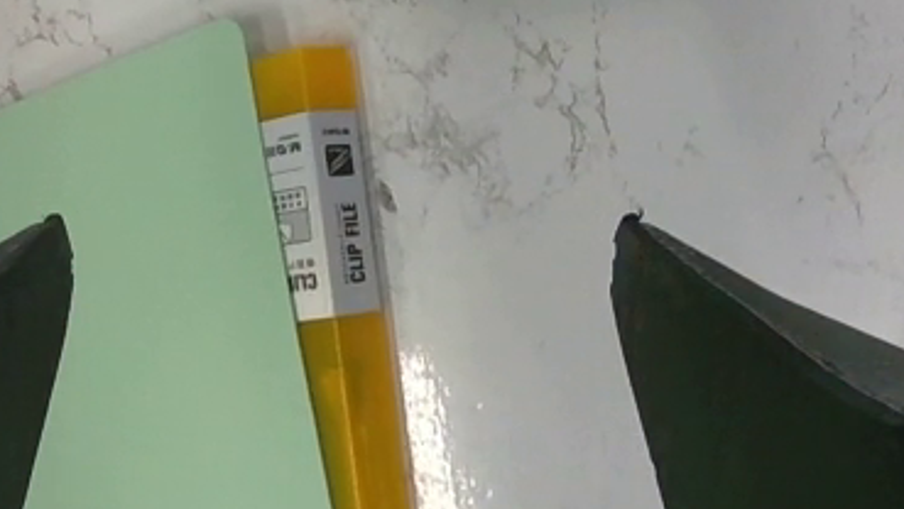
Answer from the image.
Q: Let me know the depth of the yellow clip file at pixel column 344, row 407. Answer in a sentence.
A: The depth of the yellow clip file at pixel column 344, row 407 is 0.313m.
